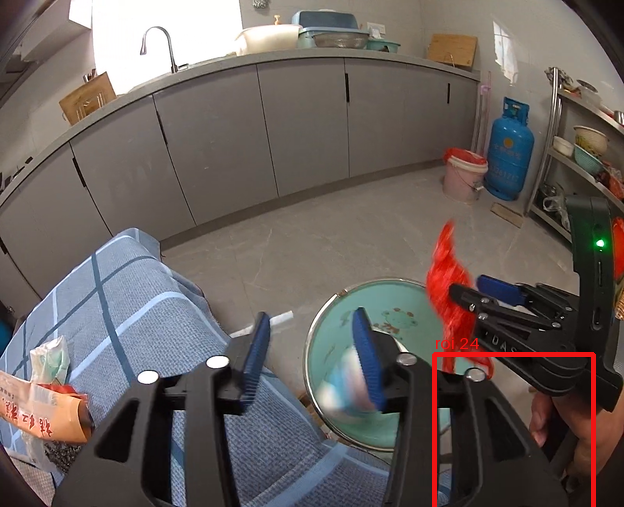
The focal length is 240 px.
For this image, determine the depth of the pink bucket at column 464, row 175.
103.6 cm.

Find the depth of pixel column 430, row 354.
32.4 cm.

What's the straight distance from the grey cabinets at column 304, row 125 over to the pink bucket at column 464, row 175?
86.5 cm.

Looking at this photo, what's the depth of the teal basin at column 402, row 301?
33.4 cm.

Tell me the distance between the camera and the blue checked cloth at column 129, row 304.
20.3 cm.

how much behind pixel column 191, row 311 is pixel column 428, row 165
123.9 cm.

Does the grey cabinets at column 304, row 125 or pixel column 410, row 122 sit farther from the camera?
Pixel column 410, row 122.

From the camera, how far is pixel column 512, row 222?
100.1 cm.

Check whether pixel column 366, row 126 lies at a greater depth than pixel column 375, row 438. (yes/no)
Yes.

